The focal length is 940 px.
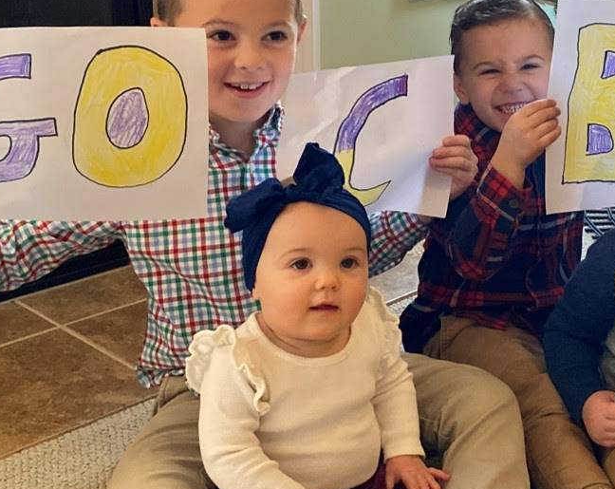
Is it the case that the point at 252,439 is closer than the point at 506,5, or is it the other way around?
the point at 252,439

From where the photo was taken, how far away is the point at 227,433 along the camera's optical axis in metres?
0.92

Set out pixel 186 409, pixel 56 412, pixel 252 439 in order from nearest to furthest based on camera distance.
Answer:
1. pixel 252 439
2. pixel 186 409
3. pixel 56 412

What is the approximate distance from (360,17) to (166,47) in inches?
59.0

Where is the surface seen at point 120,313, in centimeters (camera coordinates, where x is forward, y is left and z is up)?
(175, 34, -12)

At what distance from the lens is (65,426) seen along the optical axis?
4.56 feet

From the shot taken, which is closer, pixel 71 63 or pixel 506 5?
pixel 71 63

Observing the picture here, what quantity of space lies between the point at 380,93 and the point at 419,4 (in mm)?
1552

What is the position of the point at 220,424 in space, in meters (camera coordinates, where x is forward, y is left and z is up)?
(0.92, 0.08, -0.17)

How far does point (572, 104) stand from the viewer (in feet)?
3.76

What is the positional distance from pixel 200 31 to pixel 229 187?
0.21 m

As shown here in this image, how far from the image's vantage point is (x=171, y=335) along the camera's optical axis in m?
1.18

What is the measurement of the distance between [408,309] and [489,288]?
127 mm

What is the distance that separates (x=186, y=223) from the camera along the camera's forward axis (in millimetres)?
1145

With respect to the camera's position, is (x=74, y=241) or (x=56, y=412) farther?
(x=56, y=412)

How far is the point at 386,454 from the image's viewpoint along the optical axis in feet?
3.29

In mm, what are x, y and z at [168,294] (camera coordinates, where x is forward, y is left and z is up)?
(1171, 167, -60)

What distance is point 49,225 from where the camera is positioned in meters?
1.14

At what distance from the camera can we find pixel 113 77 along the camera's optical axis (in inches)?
40.7

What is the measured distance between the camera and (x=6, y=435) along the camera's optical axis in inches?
54.1

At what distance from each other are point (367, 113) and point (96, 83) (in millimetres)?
321

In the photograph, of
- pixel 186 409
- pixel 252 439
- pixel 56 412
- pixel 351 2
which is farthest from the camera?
pixel 351 2

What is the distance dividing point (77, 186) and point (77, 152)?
38mm
